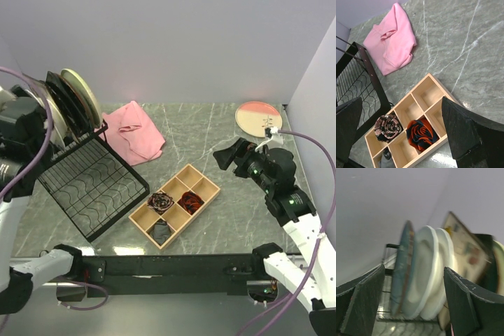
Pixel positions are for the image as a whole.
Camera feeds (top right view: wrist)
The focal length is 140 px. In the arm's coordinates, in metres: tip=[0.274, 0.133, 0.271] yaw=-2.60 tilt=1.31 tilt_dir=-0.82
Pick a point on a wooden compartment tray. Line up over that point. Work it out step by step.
Wooden compartment tray: pixel (431, 92)
Spot straight below the gripper: (466, 120)
Error right in the picture ≈ -0.089 m
Error up in the picture ≈ 0.086 m
Picture right, in the arm's axes = (cos(yaw), sin(yaw)) = (cos(-2.60), sin(-2.60)) = (-0.857, -0.516)
Picture up, in the arm's axes = (-sin(yaw), cos(yaw)) = (0.516, -0.857)
Move = error right × picture right + error up × picture up = -0.089 × (-0.857, -0.516) + 0.086 × (0.516, -0.857) = (0.121, -0.028) m
Goal = tip + move = (0.274, 0.133) + (0.121, -0.028) = (0.395, 0.105) m
Distance to move = √(0.121² + (-0.028)²) = 0.124 m
Lined up before the move (within 0.02 m)? 0.124 ≥ 0.02, so no
